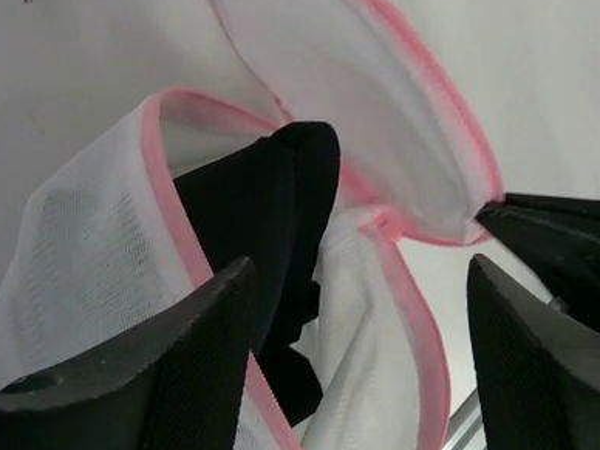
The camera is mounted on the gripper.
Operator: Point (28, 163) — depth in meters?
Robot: Approximately 0.249 meters.
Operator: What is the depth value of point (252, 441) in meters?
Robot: The camera is 0.163 meters from point (252, 441).
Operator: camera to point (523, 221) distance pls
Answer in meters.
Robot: Around 0.198 meters.
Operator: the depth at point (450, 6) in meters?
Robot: Roughly 0.392 meters.
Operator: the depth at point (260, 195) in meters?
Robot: Point (260, 195) sits about 0.229 meters away.
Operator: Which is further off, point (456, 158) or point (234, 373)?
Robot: The farther one is point (456, 158).
